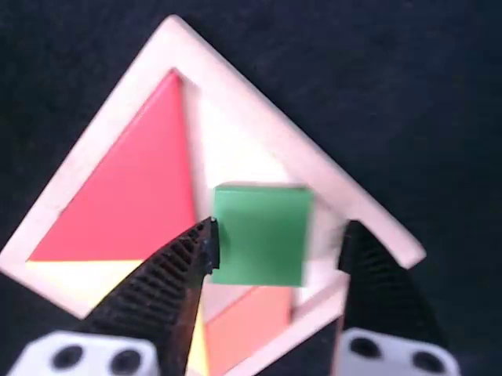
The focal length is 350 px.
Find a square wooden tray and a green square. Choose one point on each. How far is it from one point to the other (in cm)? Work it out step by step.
Square wooden tray: pixel (235, 87), depth ~ 11.3 cm
Green square: pixel (261, 233), depth ~ 12.9 cm
Offset in the image plane ~ 5.0 cm
Depth offset = 12.9 - 11.3 = 1.6 cm
Distance = sqrt(offset in the image plane**2 + depth offset**2) = sqrt(5.0**2 + 1.6**2) = 5.2 cm
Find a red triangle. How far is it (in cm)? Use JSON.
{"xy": [126, 179], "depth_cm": 12.8}
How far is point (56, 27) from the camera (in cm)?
11.3
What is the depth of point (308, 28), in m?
0.113
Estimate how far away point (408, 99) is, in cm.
12.1
